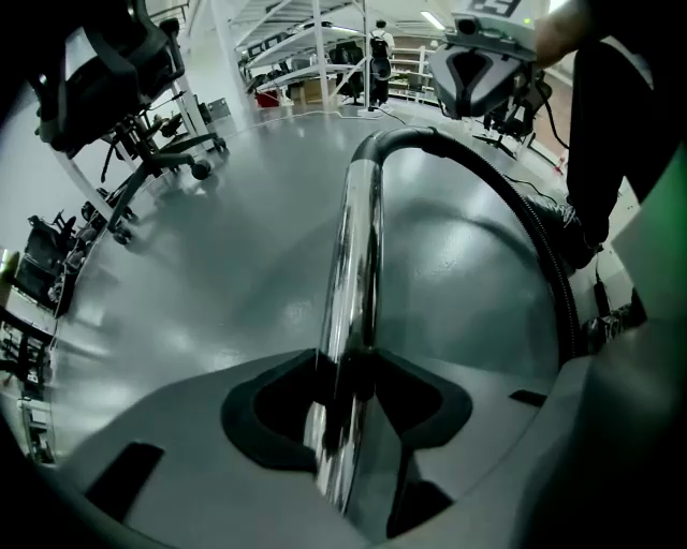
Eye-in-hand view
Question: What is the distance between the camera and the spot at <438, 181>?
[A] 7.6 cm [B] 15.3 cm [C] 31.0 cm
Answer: C

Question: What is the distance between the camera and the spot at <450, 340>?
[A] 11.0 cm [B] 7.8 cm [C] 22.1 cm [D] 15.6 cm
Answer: D

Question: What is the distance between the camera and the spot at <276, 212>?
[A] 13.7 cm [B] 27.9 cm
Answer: B

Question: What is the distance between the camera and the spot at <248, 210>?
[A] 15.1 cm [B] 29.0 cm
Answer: B

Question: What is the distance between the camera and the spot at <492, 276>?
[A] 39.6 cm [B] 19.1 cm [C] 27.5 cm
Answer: B

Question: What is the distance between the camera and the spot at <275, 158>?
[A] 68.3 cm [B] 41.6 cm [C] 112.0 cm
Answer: B

